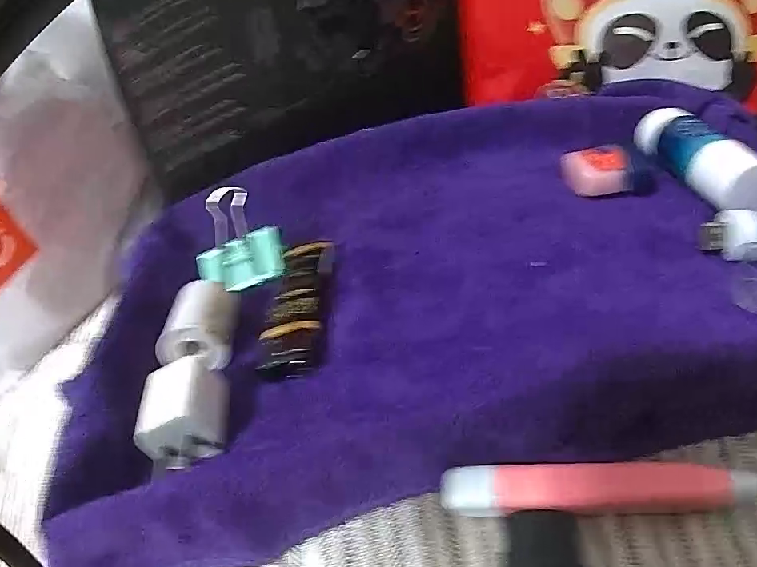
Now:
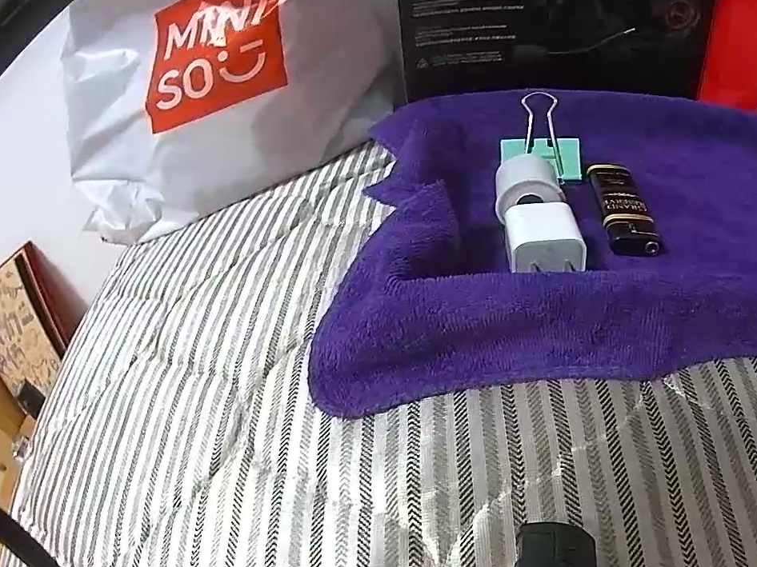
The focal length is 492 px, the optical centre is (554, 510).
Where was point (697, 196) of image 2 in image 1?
[413, 247]
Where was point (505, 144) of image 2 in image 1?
[201, 260]
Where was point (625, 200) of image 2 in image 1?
[290, 302]
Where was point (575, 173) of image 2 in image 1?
[269, 270]
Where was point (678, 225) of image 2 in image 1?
[361, 307]
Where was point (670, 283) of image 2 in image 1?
[210, 478]
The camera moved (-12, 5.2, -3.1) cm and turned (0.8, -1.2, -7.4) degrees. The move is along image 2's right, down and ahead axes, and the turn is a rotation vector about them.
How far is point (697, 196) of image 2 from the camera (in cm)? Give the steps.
Match in image 1: (413, 247)
Lens distortion: too large to triangulate
Depth by eye ≈ 21.9 cm
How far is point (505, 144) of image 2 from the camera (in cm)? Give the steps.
Match in image 1: (201, 260)
Lens distortion: too large to triangulate
Depth by eye ≈ 20.0 cm
